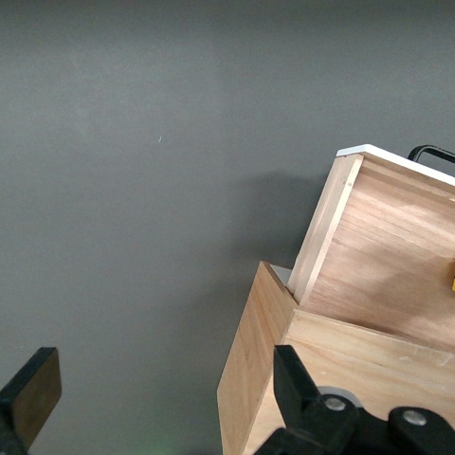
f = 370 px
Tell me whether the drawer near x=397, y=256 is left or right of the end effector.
right

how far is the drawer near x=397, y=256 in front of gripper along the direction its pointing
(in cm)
32.9 centimeters

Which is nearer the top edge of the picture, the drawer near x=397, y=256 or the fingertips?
the drawer near x=397, y=256

